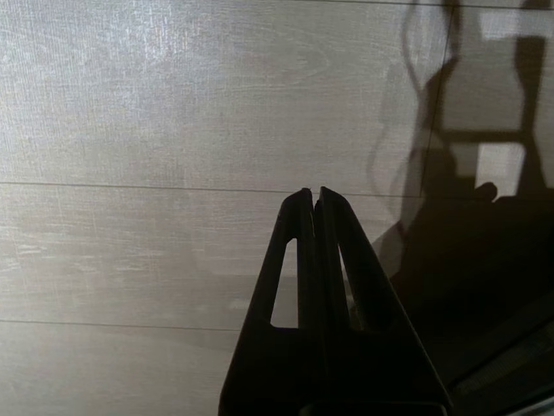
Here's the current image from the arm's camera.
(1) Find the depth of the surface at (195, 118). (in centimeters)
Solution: It's 46.0 centimeters away.
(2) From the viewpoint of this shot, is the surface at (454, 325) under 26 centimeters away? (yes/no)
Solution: No
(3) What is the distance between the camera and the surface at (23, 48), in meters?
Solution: About 0.437 meters from the camera.
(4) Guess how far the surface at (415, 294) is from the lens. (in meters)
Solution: Estimated at 0.539 meters.
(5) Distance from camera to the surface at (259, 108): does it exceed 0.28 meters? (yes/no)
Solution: Yes
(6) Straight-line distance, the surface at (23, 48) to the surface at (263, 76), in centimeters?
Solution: Straight line: 24.6 centimeters.
